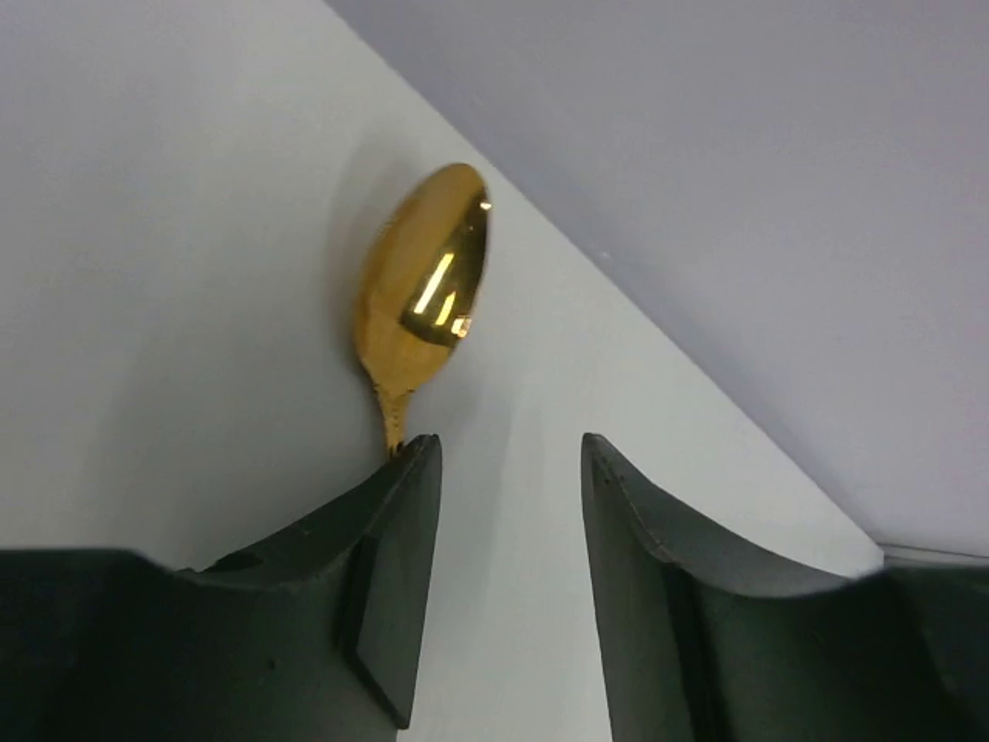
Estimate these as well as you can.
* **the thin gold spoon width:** 2.6cm
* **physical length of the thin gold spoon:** 6.2cm
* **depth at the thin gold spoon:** 12.7cm
